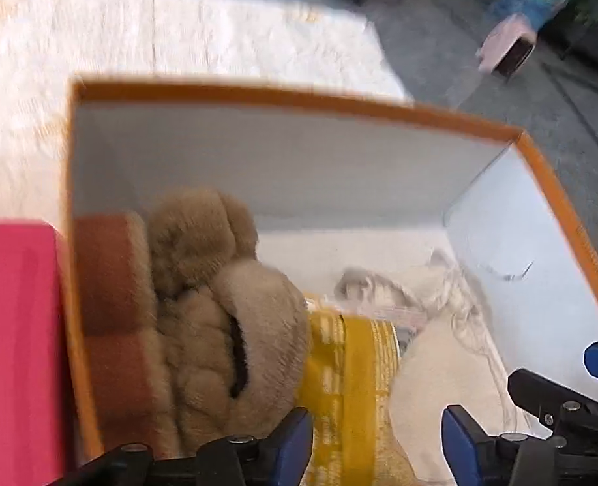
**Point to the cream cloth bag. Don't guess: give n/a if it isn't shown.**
(x=455, y=349)

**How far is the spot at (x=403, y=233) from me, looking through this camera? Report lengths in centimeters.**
It's 35.2 centimeters away.

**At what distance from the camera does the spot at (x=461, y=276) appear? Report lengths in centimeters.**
I'd say 35.3 centimeters.

